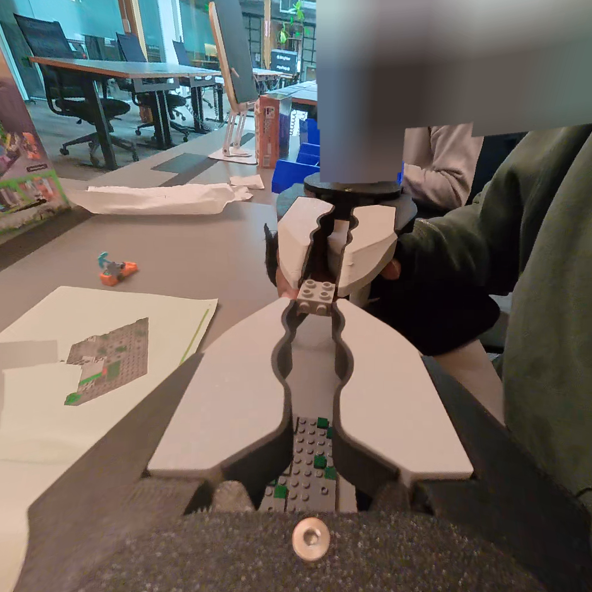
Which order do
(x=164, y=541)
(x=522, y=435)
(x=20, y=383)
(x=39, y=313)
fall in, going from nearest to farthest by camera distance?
(x=164, y=541) < (x=522, y=435) < (x=20, y=383) < (x=39, y=313)

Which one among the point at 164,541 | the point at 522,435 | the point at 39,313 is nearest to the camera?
the point at 164,541

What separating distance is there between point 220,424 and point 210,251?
426mm

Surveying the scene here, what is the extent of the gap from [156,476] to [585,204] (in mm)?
307

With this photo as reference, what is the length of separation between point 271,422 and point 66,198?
62.3 cm

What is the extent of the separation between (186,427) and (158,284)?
1.166 feet

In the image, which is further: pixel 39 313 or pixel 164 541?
pixel 39 313

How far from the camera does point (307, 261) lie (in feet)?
0.517

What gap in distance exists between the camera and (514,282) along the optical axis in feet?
1.145

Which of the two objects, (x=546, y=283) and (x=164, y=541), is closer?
(x=164, y=541)

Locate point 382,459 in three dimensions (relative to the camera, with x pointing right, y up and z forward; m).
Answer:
(0.018, -0.035, 0.061)

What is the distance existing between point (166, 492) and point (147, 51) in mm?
6718

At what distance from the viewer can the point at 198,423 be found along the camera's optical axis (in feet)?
0.233

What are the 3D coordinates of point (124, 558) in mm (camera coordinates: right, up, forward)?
(-25, -39, 45)

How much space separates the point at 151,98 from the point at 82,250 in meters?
4.003

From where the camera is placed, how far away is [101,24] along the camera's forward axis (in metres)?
4.922

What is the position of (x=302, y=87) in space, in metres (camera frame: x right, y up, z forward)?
(0.076, 1.770, 2.869)

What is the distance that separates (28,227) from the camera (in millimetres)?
487

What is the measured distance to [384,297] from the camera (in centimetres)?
36.7

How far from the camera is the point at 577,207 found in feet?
0.739

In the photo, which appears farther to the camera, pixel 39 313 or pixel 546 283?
pixel 39 313

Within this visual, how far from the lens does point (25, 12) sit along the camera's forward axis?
4.713 meters

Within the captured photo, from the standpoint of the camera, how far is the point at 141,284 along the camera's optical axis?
1.285ft
